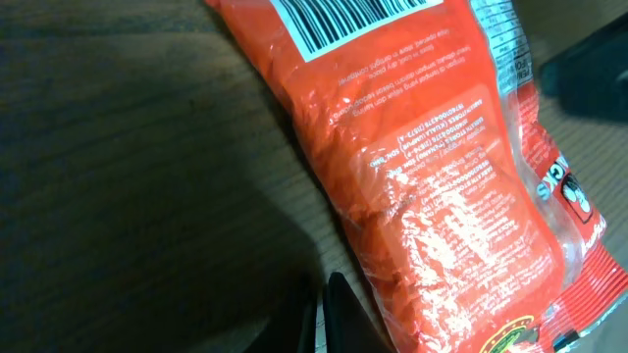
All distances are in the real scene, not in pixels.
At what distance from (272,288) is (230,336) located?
0.017m

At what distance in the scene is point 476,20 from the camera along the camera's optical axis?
0.084 metres

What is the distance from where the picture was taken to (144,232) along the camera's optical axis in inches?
3.10

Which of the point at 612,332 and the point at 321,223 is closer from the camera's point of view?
the point at 321,223

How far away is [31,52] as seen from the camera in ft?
0.232

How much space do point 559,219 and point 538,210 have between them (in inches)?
0.61

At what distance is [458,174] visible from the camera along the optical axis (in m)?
0.082

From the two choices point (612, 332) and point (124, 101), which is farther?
point (612, 332)

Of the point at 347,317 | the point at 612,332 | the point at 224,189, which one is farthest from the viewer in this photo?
the point at 612,332

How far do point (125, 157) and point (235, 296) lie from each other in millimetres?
46

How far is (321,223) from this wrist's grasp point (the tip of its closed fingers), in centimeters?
2.0

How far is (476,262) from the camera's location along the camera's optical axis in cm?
8.5

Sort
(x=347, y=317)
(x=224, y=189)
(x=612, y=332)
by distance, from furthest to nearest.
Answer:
(x=612, y=332), (x=224, y=189), (x=347, y=317)

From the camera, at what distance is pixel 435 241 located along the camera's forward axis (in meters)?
0.081

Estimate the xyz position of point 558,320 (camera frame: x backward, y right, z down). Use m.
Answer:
(-0.120, 0.092, 0.055)

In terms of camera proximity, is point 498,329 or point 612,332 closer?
point 498,329

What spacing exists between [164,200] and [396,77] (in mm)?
65

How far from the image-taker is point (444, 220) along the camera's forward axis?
8.2 centimetres

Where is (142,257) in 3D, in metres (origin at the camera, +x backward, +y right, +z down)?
(-0.078, -0.043, 0.020)

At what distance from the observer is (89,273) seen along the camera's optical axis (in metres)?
0.073

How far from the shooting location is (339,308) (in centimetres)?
7.1

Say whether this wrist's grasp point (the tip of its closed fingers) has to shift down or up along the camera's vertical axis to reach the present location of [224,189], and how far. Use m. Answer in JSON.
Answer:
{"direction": "up", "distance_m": 0.030}

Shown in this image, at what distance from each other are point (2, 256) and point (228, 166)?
0.051m

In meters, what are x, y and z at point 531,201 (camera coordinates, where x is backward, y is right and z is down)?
(-0.095, 0.065, 0.007)

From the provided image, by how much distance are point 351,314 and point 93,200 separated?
0.213 feet

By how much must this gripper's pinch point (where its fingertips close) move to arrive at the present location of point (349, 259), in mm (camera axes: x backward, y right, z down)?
(-8, 12, -7)

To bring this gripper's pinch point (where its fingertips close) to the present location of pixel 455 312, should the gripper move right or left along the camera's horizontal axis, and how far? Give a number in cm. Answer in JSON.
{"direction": "right", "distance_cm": 3.8}
